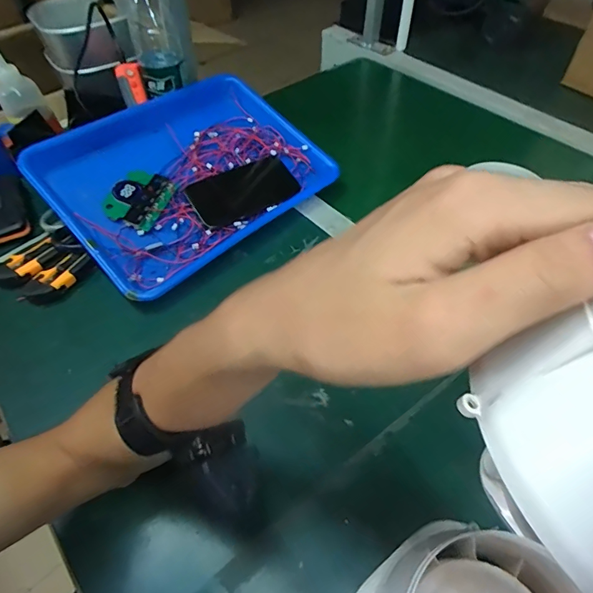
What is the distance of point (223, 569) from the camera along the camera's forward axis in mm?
321

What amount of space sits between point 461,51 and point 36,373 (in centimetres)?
95.2

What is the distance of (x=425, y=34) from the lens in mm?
868

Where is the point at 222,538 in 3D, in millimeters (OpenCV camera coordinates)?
(-58, 189, 334)

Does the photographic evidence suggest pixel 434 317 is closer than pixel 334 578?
Yes

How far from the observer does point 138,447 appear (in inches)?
10.09

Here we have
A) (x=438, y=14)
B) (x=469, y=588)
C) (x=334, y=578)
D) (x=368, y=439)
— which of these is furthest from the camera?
(x=438, y=14)

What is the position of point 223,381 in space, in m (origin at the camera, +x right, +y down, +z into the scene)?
(-0.032, 0.037, 0.188)

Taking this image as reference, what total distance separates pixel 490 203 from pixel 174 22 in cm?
67.1

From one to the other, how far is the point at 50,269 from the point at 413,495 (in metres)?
0.445

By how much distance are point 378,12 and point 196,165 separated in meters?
0.565

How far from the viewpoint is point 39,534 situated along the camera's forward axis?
943 millimetres

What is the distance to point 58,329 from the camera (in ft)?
1.522

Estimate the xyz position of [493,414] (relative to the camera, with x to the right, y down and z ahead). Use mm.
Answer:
(60, 36, 131)

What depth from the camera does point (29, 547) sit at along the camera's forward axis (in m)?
0.936

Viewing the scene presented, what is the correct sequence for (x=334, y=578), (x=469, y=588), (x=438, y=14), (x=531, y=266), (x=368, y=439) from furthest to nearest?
(x=438, y=14) → (x=368, y=439) → (x=334, y=578) → (x=469, y=588) → (x=531, y=266)

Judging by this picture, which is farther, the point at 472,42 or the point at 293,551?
the point at 472,42

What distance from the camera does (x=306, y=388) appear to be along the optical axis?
1.373 ft

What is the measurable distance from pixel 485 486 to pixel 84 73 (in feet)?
2.321

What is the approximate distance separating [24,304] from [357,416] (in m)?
0.380

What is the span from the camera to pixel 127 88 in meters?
0.609

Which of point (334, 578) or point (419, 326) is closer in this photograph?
point (419, 326)

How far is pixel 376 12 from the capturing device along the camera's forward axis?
0.855 metres
